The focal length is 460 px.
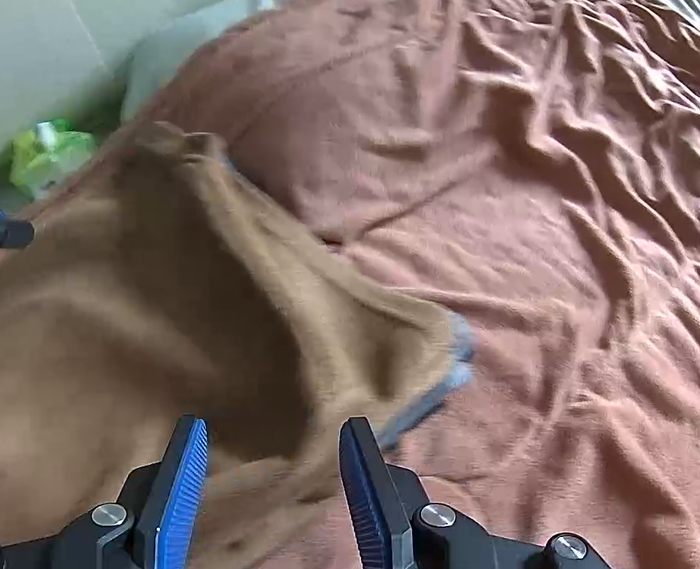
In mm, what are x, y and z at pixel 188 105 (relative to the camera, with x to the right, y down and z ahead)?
(-126, -147, 349)

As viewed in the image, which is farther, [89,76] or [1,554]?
[89,76]

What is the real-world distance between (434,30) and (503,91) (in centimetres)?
7.4

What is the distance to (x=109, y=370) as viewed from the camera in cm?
20.4

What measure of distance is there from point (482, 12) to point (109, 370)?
39.7cm

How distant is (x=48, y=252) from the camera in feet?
0.81

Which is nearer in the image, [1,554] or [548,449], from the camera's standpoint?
[1,554]

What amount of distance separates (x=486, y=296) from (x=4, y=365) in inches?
10.73

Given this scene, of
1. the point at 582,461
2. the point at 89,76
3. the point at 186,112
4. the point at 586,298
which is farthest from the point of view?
the point at 89,76

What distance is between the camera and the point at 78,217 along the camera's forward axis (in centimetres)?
25.1

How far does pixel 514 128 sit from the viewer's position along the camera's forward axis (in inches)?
12.69

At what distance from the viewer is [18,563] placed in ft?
0.18

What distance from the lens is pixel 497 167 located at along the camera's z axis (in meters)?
0.32

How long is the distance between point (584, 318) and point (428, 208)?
4.74 inches

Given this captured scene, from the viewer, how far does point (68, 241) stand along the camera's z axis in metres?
0.25

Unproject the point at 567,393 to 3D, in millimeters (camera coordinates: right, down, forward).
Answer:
(104, 49, 202)

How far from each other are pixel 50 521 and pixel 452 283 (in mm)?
232

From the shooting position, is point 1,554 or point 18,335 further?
point 18,335

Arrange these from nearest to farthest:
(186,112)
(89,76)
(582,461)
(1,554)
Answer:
(1,554) < (582,461) < (186,112) < (89,76)

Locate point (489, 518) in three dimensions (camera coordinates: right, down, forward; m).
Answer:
(0.060, 0.093, 0.169)

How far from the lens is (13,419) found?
0.19 metres

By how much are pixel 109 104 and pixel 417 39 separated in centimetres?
36.6

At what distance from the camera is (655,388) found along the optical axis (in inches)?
7.69
